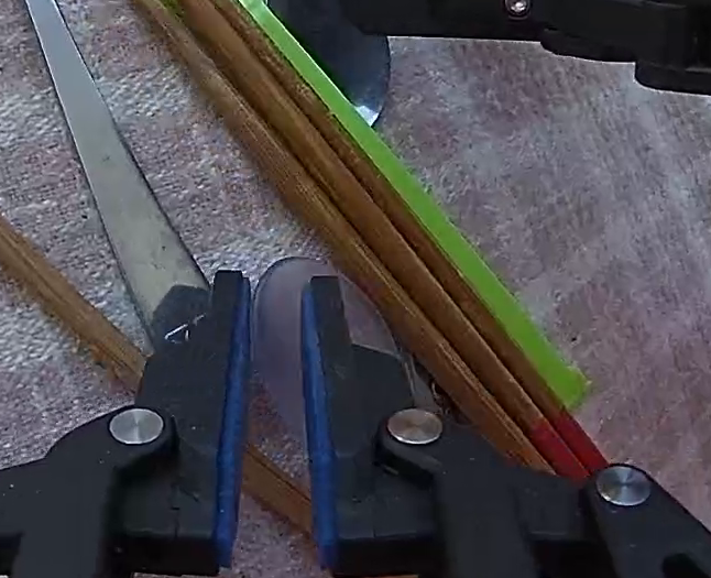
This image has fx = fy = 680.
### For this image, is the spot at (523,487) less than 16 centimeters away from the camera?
Yep

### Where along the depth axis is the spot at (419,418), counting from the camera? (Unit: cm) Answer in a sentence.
The camera is separated from the spot at (419,418) by 8.7 centimeters.

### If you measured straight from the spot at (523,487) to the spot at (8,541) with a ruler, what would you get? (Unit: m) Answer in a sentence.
Measured point to point, the spot at (523,487) and the spot at (8,541) are 0.060 meters apart.

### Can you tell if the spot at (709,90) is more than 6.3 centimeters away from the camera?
Yep

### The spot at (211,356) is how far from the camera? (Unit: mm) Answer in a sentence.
From the viewpoint of this photo, the spot at (211,356) is 98 millimeters away.

